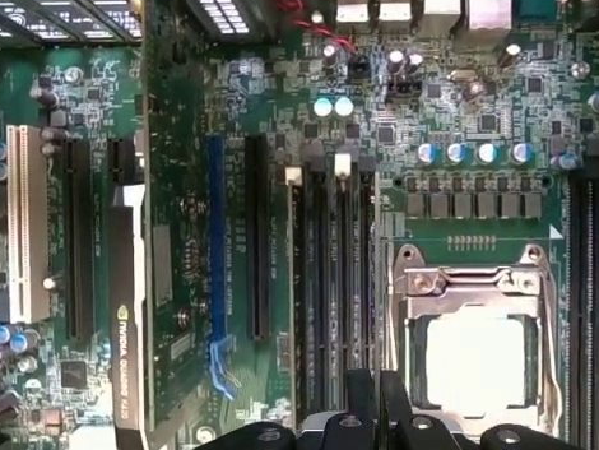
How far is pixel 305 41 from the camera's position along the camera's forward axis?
227 millimetres

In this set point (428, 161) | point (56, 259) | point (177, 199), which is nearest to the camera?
point (177, 199)

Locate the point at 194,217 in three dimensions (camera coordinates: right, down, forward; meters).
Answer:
(-0.041, -0.003, 0.201)

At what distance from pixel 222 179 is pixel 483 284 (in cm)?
12.6

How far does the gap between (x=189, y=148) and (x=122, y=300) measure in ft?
0.209

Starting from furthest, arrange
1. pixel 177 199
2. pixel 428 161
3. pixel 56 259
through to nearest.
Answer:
pixel 56 259, pixel 428 161, pixel 177 199

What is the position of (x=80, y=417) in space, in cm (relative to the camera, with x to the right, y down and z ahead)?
(-10.1, 9.0, 23.8)

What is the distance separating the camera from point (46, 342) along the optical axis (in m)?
0.239

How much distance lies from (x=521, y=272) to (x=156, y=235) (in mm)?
154

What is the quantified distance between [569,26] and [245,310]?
194 mm

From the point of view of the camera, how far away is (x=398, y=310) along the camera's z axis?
0.723 ft

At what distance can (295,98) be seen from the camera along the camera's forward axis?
0.227m

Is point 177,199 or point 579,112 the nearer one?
point 177,199

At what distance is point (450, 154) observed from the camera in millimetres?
213

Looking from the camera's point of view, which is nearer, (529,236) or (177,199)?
(177,199)

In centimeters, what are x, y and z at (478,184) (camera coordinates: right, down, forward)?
(8.0, -1.8, 21.9)

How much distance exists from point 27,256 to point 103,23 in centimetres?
10.4

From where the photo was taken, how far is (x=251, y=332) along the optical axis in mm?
224

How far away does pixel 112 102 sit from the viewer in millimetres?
236

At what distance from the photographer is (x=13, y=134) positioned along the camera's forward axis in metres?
0.223

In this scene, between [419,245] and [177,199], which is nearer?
[177,199]

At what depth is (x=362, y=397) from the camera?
4.97 inches

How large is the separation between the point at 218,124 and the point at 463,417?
17.1 centimetres
